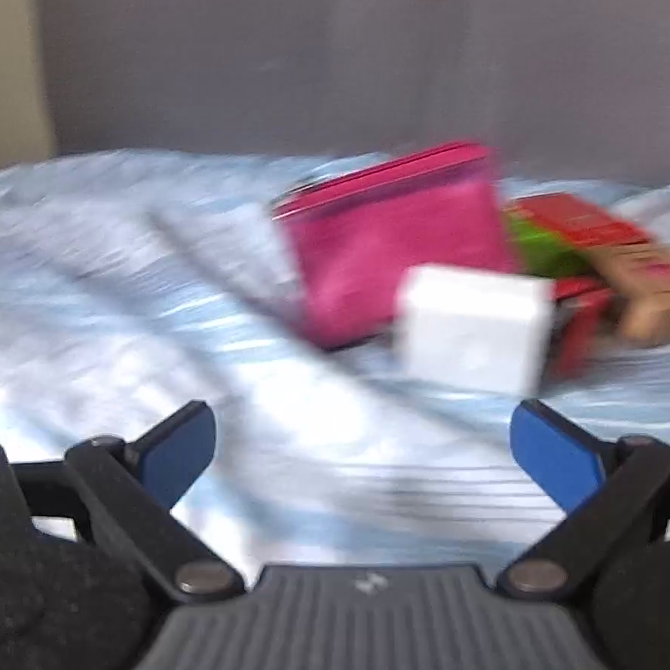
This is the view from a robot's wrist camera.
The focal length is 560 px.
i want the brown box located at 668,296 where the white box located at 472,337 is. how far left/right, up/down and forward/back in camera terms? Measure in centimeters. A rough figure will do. Left 10cm, then down 1cm, then back 4cm.
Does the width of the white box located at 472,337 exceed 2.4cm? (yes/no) Yes.
